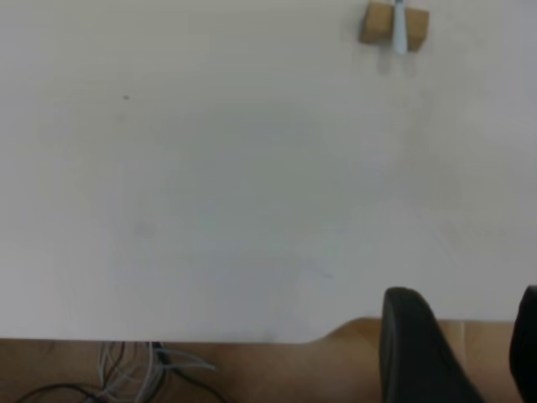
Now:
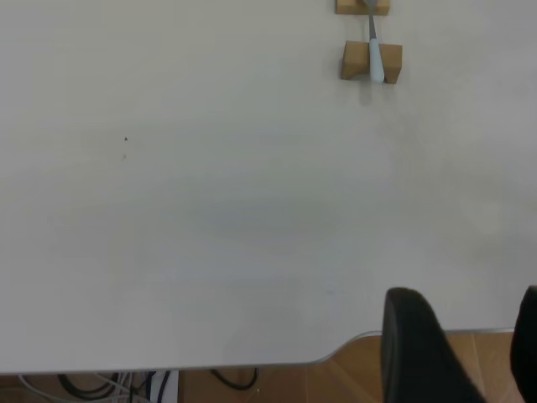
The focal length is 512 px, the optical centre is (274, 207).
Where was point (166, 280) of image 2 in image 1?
[165, 250]
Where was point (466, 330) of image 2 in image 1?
[459, 321]
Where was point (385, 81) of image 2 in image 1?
[407, 50]
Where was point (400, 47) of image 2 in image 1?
[427, 14]
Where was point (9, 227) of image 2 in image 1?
[5, 183]
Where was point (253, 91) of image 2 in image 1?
[265, 49]
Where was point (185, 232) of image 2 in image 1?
[186, 201]
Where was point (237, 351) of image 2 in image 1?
[232, 326]
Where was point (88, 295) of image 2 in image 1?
[86, 260]
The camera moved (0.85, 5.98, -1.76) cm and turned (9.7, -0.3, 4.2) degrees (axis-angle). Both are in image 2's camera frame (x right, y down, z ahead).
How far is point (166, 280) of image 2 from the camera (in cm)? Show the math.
Same point in image 1: (165, 250)
Lens distortion: small
With the camera's turn undone = (165, 250) rotated by (-9.7, 0.3, -4.2) degrees = (171, 347)
Disparity in y = 347 − 280 = 67 px
Pixels from centre = 347 − 207 = 140 px
Depth = (focal length × move down − pixels from centre × move ahead) / disparity = (512 × 5.98 − 140 × (-1.76)) / 67 = (3061.76 − (-246.4)) / 67 = 3308.16 / 67 = 49.4 cm
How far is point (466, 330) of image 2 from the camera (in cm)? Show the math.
Same point in image 1: (459, 321)
Lens distortion: small
With the camera's turn undone = (459, 321) rotated by (-9.7, 0.3, -4.2) degrees = (483, 402)
Disparity in y = 402 − 330 = 72 px
Pixels from centre = 402 − 207 = 195 px
Depth = (focal length × move down − pixels from centre × move ahead) / disparity = (512 × 5.98 − 195 × (-1.76)) / 72 = (3061.76 − (-343.2)) / 72 = 3404.96 / 72 = 47.3 cm
